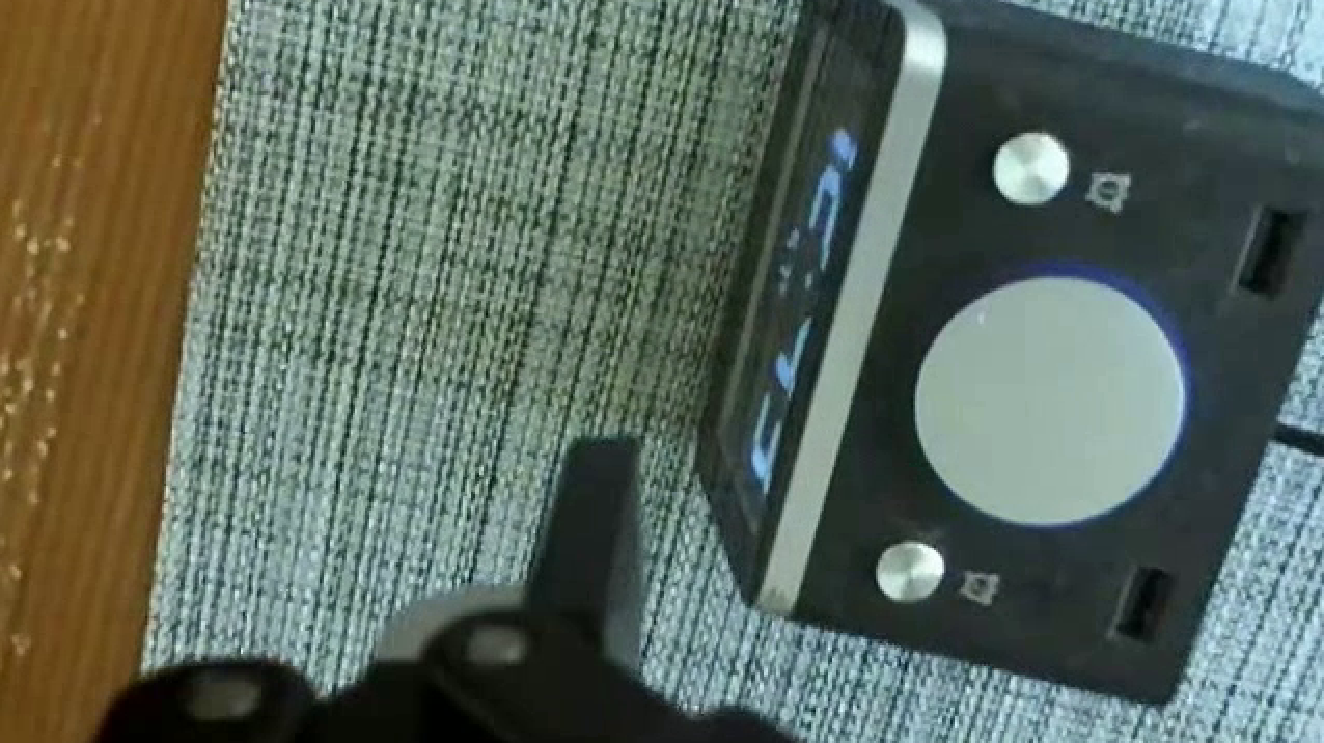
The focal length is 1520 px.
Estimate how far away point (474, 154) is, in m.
0.28
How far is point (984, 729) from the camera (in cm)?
31.0
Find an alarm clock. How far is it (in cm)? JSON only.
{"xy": [1059, 194], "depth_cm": 21.1}
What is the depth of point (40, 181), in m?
0.28
